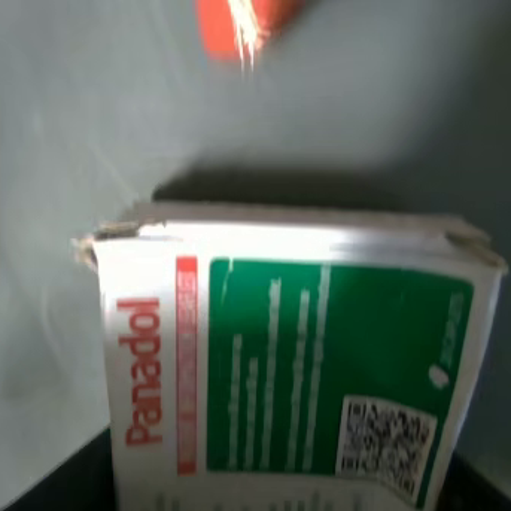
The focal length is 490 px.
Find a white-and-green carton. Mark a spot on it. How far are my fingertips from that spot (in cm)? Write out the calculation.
Where the fingertips would meet: pixel (257, 440), depth ≈ 9.5 cm
White-and-green carton: pixel (298, 319), depth ≈ 6.0 cm
Forward = object depth - fingertip depth = 6.0 - 9.5 = -3.5 cm
Right of the fingertips ≈ 0.5 cm
Down from the fingertips ≈ -2.8 cm
Distance = √(forward² + right² + down²) = √((-3.5)² + 0.5² + (-2.8)²) = 4.5 cm
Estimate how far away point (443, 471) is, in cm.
6.4
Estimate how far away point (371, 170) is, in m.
0.081
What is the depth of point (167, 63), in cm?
7.6
